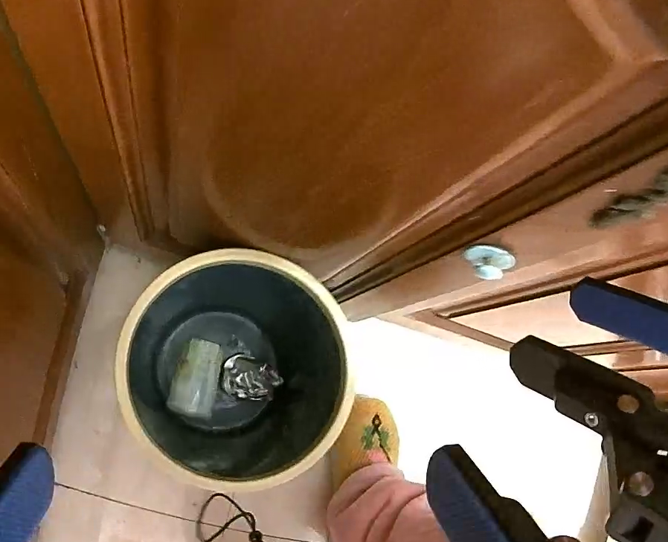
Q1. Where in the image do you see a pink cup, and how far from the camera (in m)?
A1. I'd need a view that shows the pink cup, and this one doesn't.

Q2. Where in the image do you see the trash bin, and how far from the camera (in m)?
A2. (162, 448), 0.40 m

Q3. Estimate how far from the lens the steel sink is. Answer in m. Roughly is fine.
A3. I can't spot any steel sink.

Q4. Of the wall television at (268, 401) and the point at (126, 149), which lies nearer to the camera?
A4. I can't tell, because I don't see any wall television.

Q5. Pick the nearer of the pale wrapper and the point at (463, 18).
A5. The point at (463, 18) is closest.

